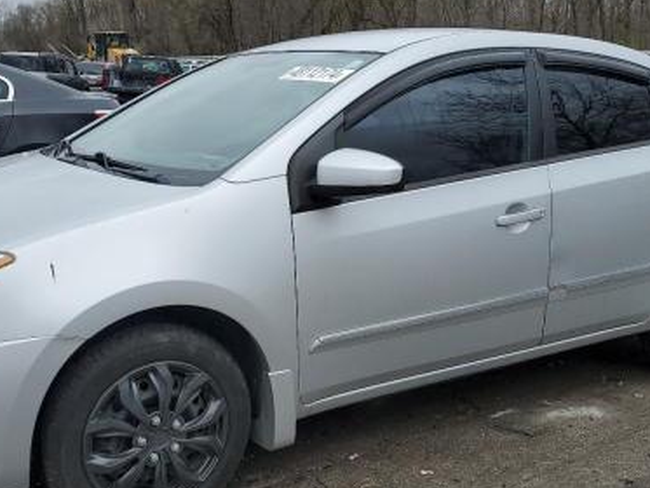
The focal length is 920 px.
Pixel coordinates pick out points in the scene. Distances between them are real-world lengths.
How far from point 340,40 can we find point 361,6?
48.5 meters

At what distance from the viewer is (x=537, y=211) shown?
144 inches

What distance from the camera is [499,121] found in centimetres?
370

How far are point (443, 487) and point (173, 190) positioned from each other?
4.73ft

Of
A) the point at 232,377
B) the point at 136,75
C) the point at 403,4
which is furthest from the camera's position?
the point at 403,4

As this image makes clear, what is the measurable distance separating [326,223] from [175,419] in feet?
2.70

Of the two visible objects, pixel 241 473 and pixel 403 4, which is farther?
pixel 403 4

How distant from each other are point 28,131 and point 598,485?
513 centimetres

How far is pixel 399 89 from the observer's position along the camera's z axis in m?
3.43

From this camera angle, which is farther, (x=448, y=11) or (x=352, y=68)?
(x=448, y=11)

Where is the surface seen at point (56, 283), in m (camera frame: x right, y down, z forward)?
(-0.78, 0.11, 2.65)

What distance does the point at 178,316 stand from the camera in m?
2.92

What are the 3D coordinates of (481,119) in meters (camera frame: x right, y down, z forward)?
(0.61, -0.48, 3.66)

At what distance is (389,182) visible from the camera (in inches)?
120

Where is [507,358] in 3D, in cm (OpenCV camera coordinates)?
(74, 47, 379)

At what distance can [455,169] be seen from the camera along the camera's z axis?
139 inches

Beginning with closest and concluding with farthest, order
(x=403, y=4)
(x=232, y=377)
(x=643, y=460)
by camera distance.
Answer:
1. (x=232, y=377)
2. (x=643, y=460)
3. (x=403, y=4)

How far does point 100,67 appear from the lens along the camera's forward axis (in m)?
34.3

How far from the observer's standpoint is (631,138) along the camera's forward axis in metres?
4.11

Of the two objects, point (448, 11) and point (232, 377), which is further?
point (448, 11)

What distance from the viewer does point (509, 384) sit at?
4.39 meters

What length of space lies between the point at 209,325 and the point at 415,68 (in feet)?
4.14

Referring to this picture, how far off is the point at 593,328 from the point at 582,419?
393 millimetres
